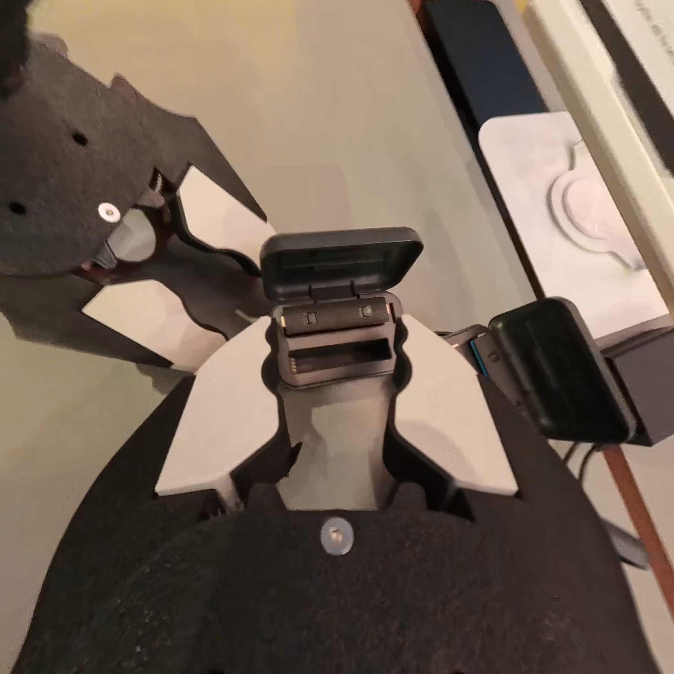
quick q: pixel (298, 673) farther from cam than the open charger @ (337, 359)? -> no
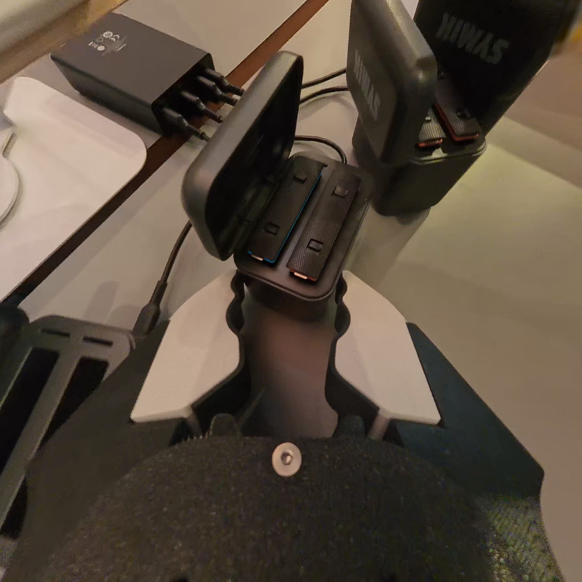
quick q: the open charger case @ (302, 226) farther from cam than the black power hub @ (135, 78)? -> no
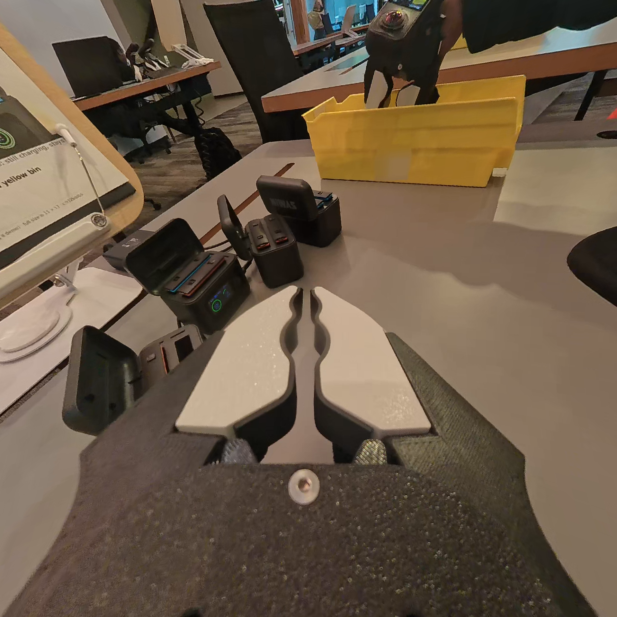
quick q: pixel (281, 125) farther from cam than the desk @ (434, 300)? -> yes
